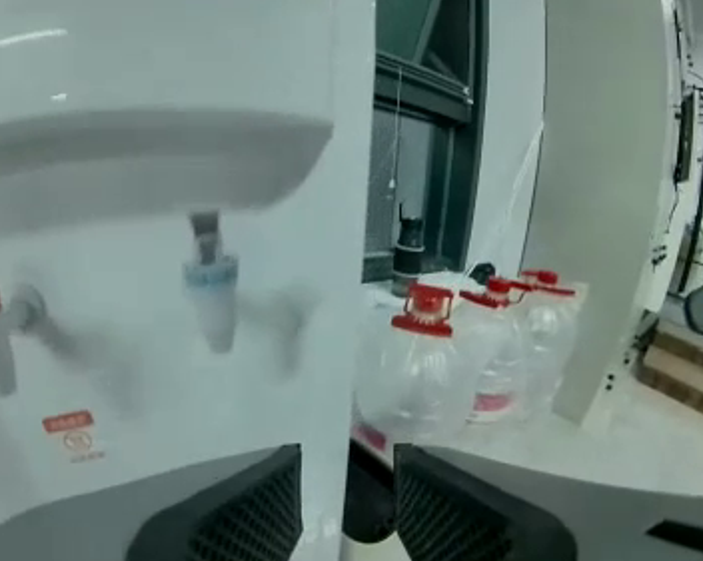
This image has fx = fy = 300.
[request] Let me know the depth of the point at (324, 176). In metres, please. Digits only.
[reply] 0.168
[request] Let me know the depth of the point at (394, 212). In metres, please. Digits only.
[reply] 1.559
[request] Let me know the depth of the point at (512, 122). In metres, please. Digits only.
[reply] 0.988
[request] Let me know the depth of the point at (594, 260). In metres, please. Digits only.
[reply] 0.822
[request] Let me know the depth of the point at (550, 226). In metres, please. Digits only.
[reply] 0.938
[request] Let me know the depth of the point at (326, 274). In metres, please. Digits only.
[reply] 0.188
